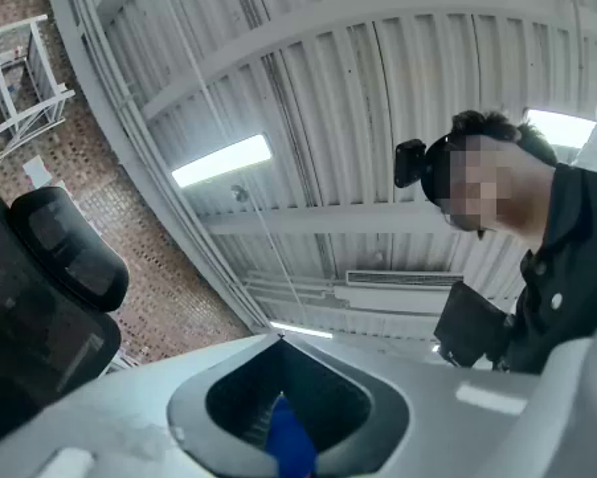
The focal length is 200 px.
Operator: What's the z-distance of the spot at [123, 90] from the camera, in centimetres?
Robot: Approximately 132.7 centimetres.
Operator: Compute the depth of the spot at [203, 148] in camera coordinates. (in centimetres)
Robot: Approximately 207.2 centimetres.
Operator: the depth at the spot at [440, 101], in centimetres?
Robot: Approximately 118.4 centimetres.
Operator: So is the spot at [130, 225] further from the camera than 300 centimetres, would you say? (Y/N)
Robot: N.
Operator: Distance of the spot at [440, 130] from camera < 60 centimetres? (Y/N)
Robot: N.
